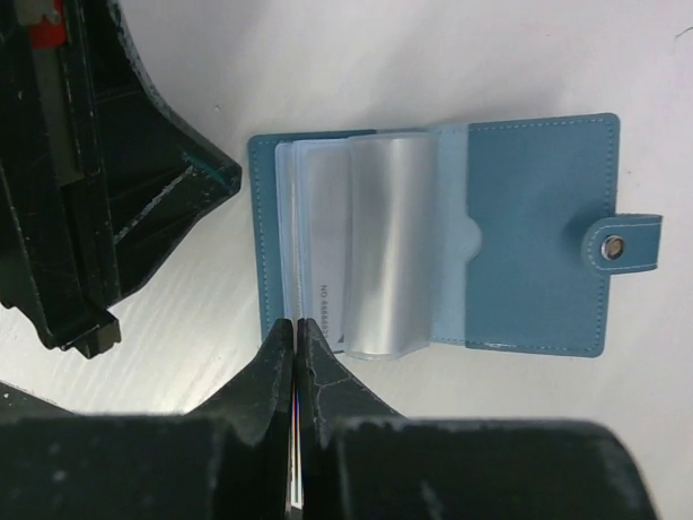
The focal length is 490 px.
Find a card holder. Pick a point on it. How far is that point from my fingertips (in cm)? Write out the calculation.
Where the fingertips would meet: at (294, 328), depth ≈ 15.0 cm
Card holder: at (444, 236), depth ≈ 22.6 cm
Ahead = object depth - fingertip depth = 22.6 - 15.0 = 7.6 cm
Right of the fingertips ≈ 6.9 cm
Down from the fingertips ≈ -3.4 cm
Distance = √(ahead² + right² + down²) = √(7.6² + 6.9² + (-3.4)²) = 10.8 cm
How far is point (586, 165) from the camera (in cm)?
20.0
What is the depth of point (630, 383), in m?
0.28
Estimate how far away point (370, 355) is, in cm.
22.4
